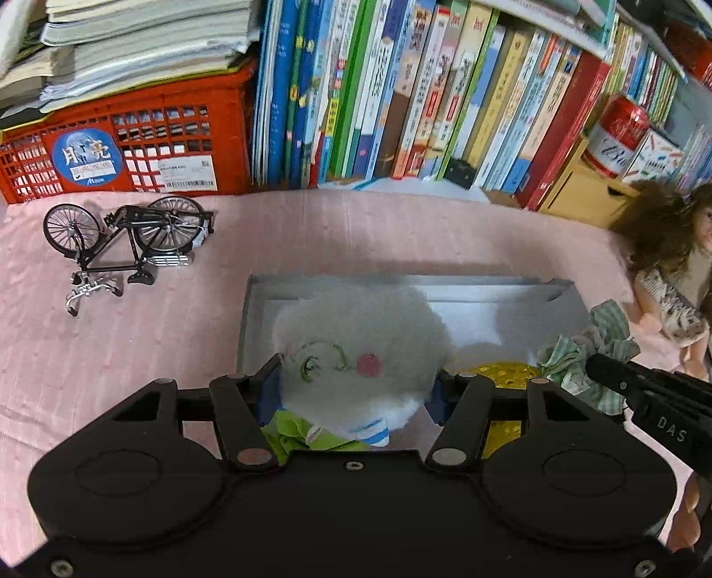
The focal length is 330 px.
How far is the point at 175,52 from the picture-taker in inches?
6.88

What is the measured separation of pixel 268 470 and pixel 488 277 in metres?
0.252

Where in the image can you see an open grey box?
(400, 282)

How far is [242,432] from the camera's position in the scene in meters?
0.068

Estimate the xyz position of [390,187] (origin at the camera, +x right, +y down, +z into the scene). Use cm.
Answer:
(4.1, -10.6, 37.0)

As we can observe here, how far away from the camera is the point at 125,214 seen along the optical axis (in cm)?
24.4

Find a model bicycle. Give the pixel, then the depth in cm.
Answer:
[129, 240], 25.1 cm

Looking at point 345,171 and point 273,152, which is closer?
point 273,152

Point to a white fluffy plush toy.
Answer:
(356, 329)

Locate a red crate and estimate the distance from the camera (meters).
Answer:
(133, 142), 0.245 meters

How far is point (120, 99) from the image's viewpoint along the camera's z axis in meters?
0.196

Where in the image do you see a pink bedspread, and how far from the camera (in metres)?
(133,347), 0.210 metres

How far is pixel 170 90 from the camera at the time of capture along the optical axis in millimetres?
203

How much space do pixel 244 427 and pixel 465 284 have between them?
225 millimetres

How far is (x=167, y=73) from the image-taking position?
18.1 cm

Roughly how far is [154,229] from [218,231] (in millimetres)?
61

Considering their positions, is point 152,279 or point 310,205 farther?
point 310,205

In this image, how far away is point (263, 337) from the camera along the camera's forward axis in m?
0.231

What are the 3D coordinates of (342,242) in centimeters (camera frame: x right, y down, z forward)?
(-1.0, -3.5, 30.2)

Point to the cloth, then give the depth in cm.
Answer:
[578, 351], 19.3 cm

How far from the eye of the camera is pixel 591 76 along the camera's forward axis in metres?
0.239

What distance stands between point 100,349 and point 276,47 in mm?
283
